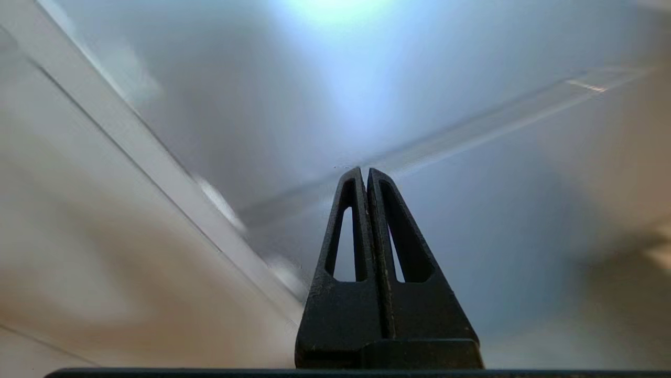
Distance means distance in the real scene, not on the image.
the point at (196, 301) to the point at (191, 219) dist: 23.2cm
the point at (97, 197) to the point at (55, 186) dist: 5.0cm
the point at (212, 329) to the point at (580, 350) dist: 95.2cm
